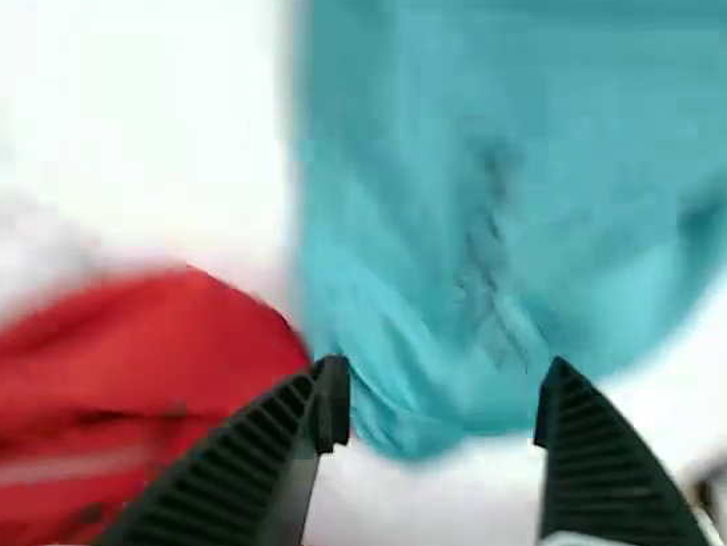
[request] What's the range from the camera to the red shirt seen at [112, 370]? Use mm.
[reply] approximately 178mm
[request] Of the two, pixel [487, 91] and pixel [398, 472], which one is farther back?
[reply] pixel [398, 472]
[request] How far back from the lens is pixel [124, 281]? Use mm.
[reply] approximately 200mm
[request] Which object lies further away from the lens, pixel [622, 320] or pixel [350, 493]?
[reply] pixel [350, 493]
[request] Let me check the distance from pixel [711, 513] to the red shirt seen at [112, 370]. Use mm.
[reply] approximately 237mm
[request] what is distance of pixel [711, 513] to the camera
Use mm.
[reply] approximately 243mm
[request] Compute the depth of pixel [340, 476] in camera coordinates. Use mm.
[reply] approximately 258mm
